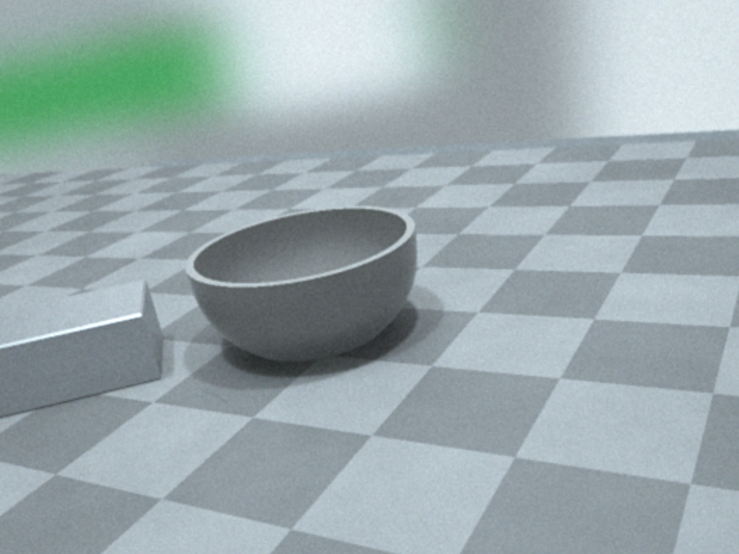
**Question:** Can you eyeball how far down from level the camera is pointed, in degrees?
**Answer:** 20

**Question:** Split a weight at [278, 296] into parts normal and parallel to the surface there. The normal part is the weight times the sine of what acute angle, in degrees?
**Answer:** 2

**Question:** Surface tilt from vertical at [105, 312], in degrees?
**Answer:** 90

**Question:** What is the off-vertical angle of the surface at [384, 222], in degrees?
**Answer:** 2

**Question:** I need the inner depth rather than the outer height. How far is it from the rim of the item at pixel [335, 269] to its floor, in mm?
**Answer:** 34

